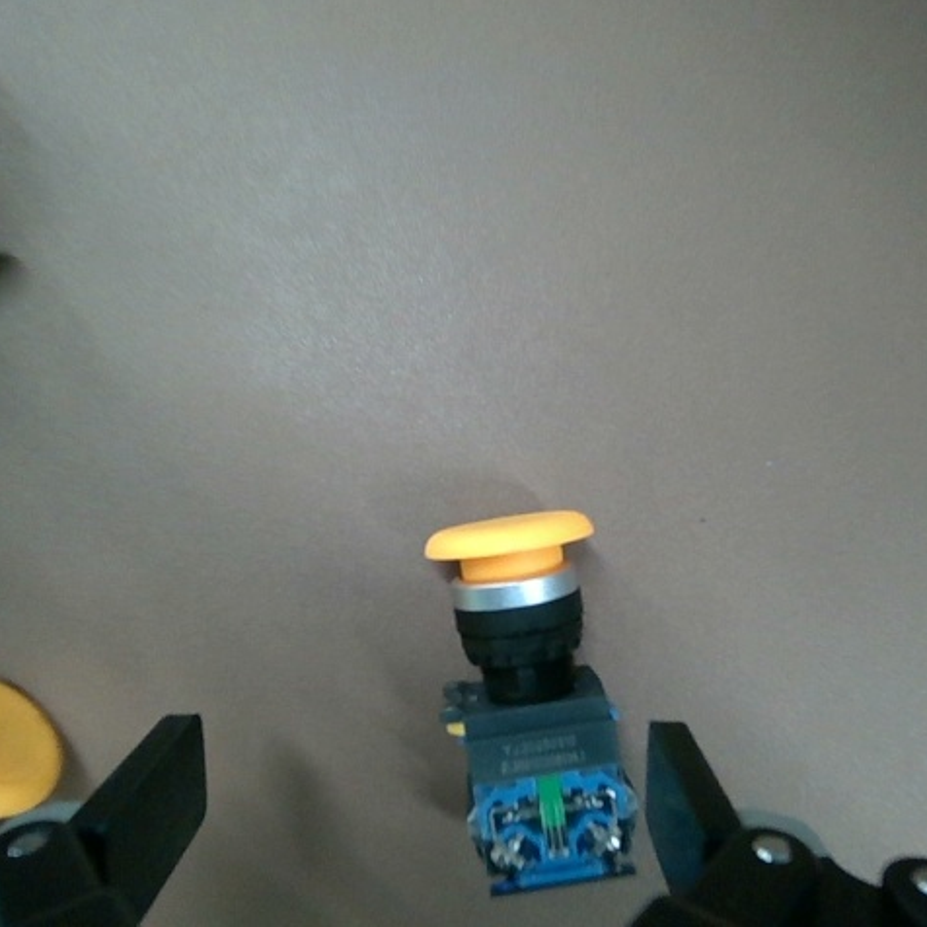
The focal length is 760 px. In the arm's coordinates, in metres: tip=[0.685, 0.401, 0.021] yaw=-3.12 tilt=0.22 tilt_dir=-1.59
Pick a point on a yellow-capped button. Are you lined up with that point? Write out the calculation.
Yellow-capped button: at (526, 723)
Spot straight below the gripper: (437, 710)
Error right in the picture ~ 0.021 m
Error up in the picture ~ 0.003 m
Picture right, in the arm's axes = (cos(yaw), sin(yaw)) = (cos(-3.12), sin(-3.12)) = (-1.000, -0.022)
Picture up, in the arm's axes = (-sin(yaw), cos(yaw)) = (0.022, -1.000)
Move = error right * picture right + error up * picture up = 0.021 * (-1.000, -0.022) + 0.003 * (0.022, -1.000) = (-0.021, -0.003) m
New position = tip + move = (0.685, 0.401) + (-0.021, -0.003) = (0.664, 0.398) m
Distance to move = sqrt((-0.021)**2 + (-0.003)**2) = 0.021 m
Lined up (within 0.02 m)? 0.021 >= 0.02, so no
